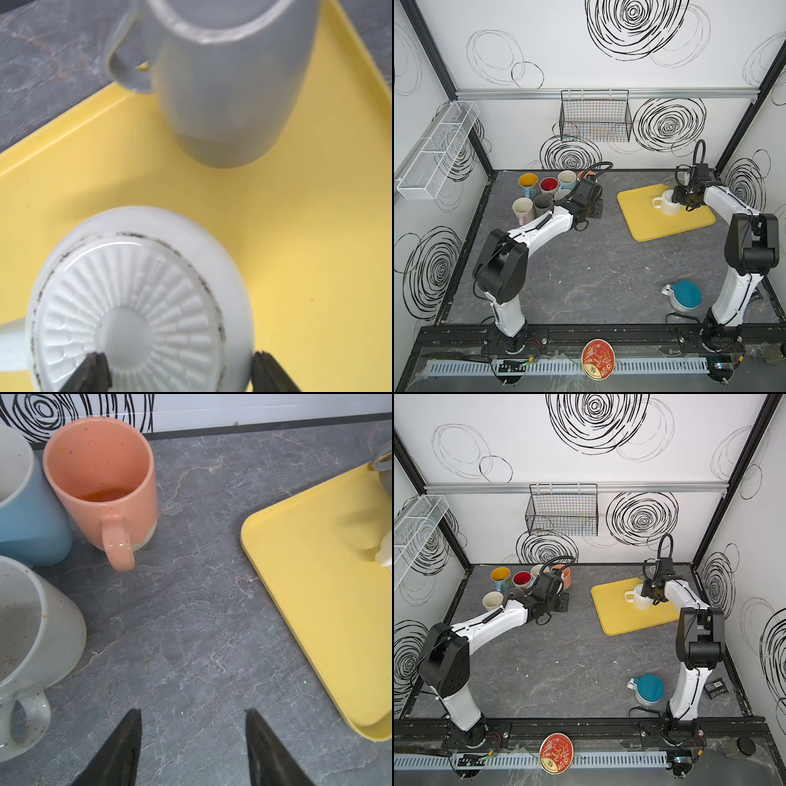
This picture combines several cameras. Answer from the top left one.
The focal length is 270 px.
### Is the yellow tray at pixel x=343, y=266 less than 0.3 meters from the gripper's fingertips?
Yep

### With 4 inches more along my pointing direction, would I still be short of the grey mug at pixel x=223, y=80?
Nope

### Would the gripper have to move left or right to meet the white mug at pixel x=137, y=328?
left

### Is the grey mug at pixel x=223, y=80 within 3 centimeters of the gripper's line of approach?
Nope

